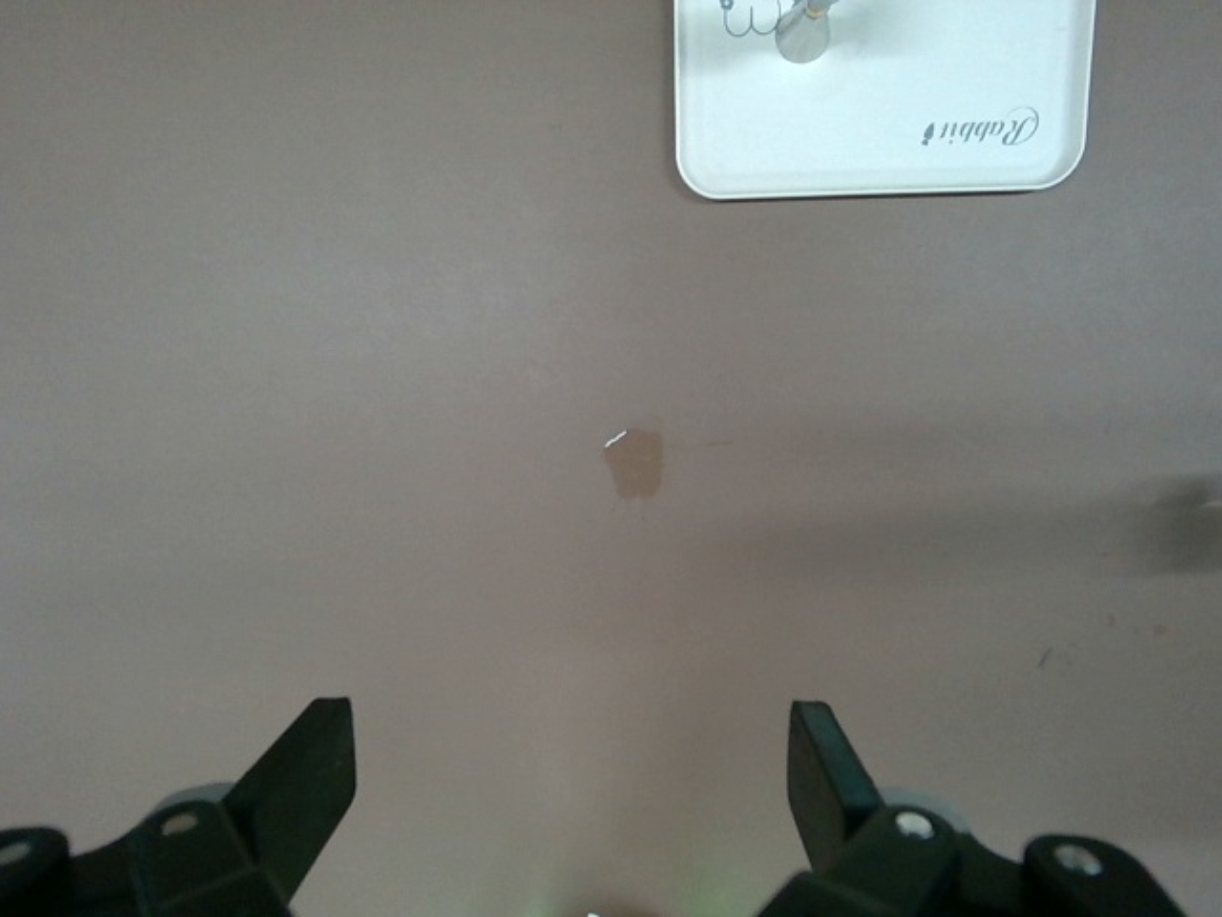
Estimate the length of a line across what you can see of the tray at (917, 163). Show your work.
Physical size ~ 31.1 cm
Edge pixels: (674, 100), (1087, 100)
Size in the image = 1087 - 674 = 413 px
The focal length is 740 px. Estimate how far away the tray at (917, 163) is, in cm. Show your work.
Distance from the camera = focal length * physical size / size in the image = 740 * 31.1 / 413 = 55.7 cm
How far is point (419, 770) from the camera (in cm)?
67.2
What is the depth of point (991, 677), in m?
0.633
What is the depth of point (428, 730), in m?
0.665
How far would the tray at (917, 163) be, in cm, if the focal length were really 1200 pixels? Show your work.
Distance from the camera = focal length * physical size / size in the image = 1200 * 31.1 / 413 = 90.4 cm
